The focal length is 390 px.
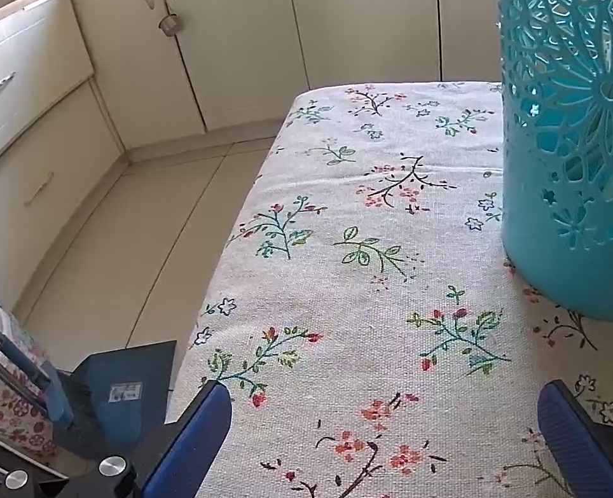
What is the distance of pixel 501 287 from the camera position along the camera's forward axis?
157mm

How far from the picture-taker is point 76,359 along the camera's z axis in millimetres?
780

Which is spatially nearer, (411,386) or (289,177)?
(411,386)

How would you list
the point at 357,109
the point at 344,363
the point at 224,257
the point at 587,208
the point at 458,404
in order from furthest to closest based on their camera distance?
the point at 357,109 > the point at 224,257 > the point at 344,363 > the point at 458,404 > the point at 587,208

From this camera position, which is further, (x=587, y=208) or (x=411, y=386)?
(x=411, y=386)

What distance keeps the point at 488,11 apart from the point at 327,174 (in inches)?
35.39

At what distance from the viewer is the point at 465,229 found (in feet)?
0.61

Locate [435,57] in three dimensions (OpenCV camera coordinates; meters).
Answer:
(0.324, -0.526, 0.929)

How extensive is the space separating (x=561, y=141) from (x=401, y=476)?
4.85 inches

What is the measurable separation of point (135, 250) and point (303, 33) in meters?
0.73

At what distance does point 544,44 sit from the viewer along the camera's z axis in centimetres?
8.8

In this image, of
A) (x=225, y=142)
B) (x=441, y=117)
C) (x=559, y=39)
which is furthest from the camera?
(x=225, y=142)

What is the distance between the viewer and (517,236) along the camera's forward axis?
15.2 cm

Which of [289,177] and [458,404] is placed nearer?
[458,404]

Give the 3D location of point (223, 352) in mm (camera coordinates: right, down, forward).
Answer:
(-37, 44, 164)

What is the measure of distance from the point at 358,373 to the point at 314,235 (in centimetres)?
8.3

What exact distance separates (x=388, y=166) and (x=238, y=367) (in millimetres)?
150

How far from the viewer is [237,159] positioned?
1201 millimetres

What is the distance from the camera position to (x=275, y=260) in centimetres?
19.8

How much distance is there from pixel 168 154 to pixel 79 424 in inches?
42.85

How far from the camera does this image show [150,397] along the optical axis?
2.135ft

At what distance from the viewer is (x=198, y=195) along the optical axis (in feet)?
3.63

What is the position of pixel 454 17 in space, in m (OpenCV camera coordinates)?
(0.349, -0.609, 0.831)
